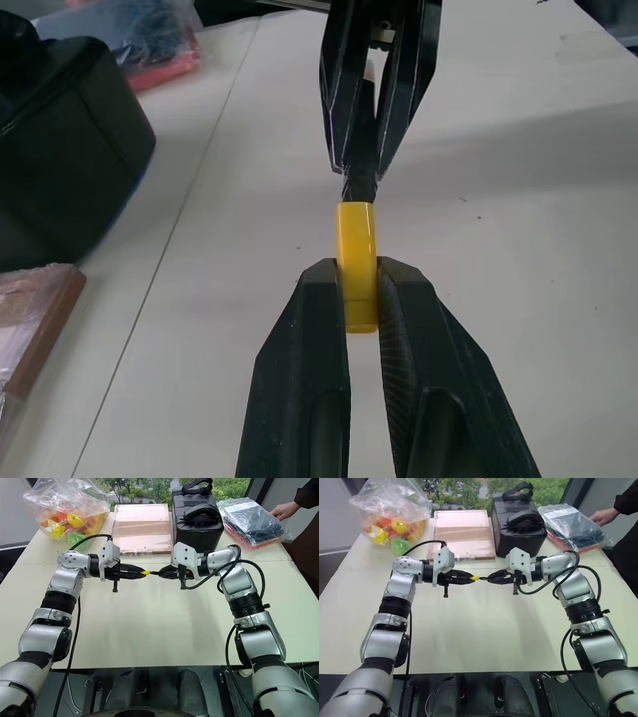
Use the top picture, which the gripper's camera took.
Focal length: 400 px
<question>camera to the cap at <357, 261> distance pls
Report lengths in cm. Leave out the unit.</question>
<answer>9.5</answer>
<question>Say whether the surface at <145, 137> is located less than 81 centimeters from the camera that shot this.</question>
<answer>Yes.</answer>
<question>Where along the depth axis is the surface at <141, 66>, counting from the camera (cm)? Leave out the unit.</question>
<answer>48.8</answer>
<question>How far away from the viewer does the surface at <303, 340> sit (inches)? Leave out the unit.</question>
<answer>2.6</answer>
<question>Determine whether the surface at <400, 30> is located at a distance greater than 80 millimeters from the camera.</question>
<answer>Yes.</answer>
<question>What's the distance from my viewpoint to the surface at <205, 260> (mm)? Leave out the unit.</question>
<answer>282</answer>
